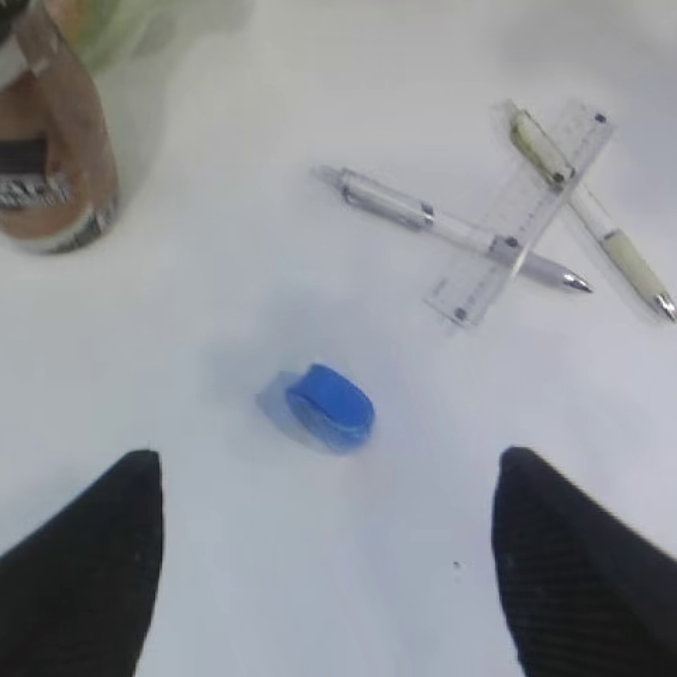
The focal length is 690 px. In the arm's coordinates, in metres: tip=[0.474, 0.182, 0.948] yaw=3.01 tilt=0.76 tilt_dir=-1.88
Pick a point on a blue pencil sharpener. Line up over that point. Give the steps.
Blue pencil sharpener: at (330, 406)
Where the gripper would land: (254, 551)
Gap right in the picture ~ 0.026 m
Gap up in the picture ~ 0.053 m
Picture right, in the arm's axes = (cos(yaw), sin(yaw)) = (cos(3.01), sin(3.01)) = (-0.991, 0.131)
Picture up, in the arm's axes = (-sin(yaw), cos(yaw)) = (-0.131, -0.991)
Move = gap right * picture right + gap up * picture up = 0.026 * (-0.991, 0.131) + 0.053 * (-0.131, -0.991) = (-0.033, -0.049) m
Target = tip + move = (0.474, 0.182) + (-0.033, -0.049) = (0.441, 0.133) m
Distance to move = sqrt((-0.033)**2 + (-0.049)**2) = 0.059 m
Lined up before moving (within 0.02 m)? 0.059 >= 0.02, so no
